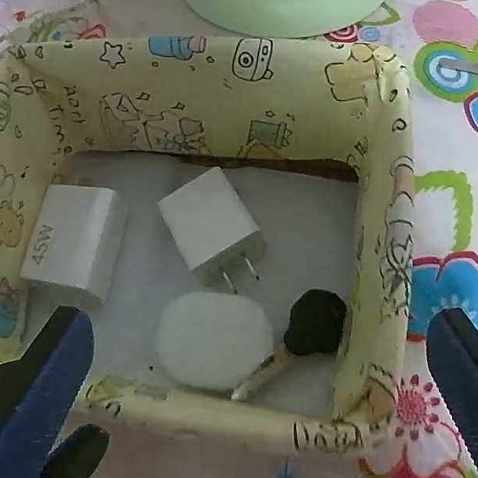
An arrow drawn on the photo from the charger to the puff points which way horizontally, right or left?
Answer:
right
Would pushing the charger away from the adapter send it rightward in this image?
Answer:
no
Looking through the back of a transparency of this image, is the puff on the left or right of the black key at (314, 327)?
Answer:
right
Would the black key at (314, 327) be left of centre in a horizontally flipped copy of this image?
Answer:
yes
